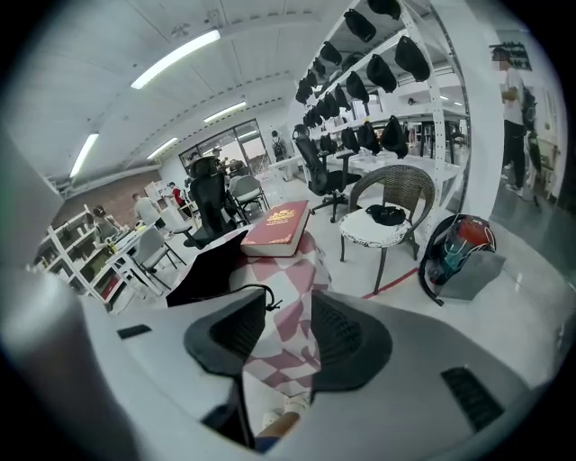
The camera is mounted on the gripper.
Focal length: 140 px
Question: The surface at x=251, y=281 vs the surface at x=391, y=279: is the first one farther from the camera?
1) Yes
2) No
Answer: 2

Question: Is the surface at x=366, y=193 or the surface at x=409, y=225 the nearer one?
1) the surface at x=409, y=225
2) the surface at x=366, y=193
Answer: 1

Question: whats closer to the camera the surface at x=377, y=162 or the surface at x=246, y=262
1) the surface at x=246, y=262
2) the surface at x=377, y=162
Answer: 1

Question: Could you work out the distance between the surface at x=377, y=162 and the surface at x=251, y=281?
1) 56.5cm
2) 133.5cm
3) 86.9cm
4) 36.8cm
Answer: 2

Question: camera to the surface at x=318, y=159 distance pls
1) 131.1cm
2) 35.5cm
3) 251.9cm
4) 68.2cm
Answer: 1

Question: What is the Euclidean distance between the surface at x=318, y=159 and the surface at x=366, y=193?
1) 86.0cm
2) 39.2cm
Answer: 1

